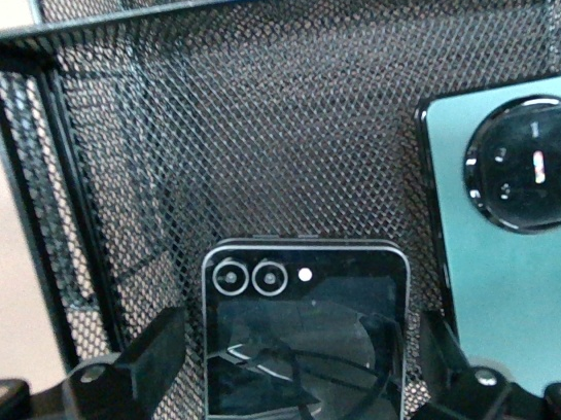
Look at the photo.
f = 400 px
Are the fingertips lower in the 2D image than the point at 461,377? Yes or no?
No.
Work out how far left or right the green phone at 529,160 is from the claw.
Probably 8 cm to the right.
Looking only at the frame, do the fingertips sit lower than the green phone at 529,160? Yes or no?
Yes.
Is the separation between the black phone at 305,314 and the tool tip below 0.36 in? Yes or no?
No
